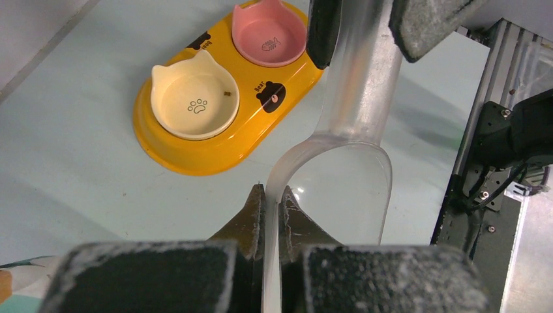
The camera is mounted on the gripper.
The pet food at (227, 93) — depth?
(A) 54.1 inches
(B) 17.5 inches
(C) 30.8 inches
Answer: (B) 17.5 inches
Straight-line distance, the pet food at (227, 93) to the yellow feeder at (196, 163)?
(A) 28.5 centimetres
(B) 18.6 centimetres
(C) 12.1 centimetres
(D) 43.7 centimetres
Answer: (C) 12.1 centimetres
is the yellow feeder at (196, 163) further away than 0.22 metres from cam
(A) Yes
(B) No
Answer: (A) Yes
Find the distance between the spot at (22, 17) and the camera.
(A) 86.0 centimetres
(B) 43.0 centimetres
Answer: (B) 43.0 centimetres
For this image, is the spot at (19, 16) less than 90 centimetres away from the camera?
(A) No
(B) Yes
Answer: (B) Yes
